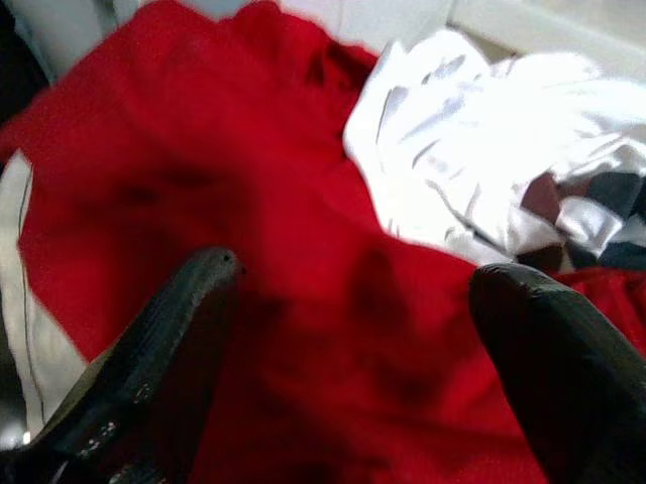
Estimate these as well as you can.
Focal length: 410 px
The surface at (490, 334) is at a depth of 96 mm.
Looking through the camera, the surface at (337, 450) is about 117 mm away.
The distance from the surface at (337, 450) to the surface at (490, 334) is 56 mm.
